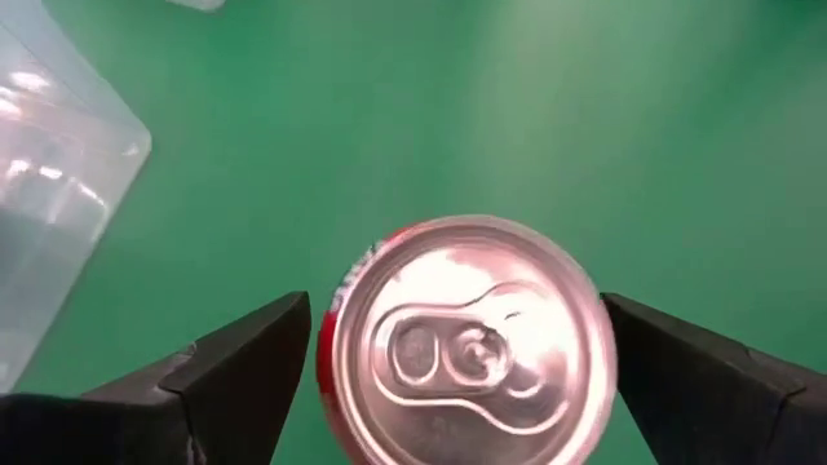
Q1. Give the distance from the end effector fingertips to the red soda can. (in cm) Just the number.
A1. 2.7

